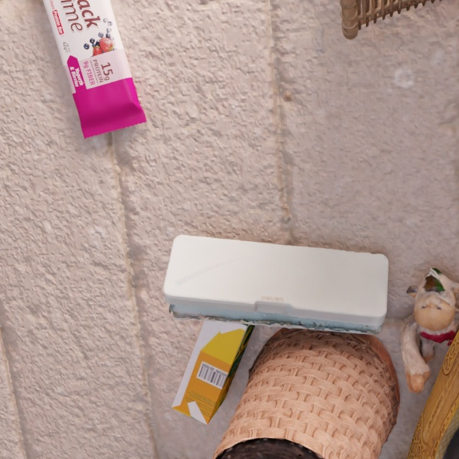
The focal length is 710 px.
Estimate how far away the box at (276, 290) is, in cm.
64.2
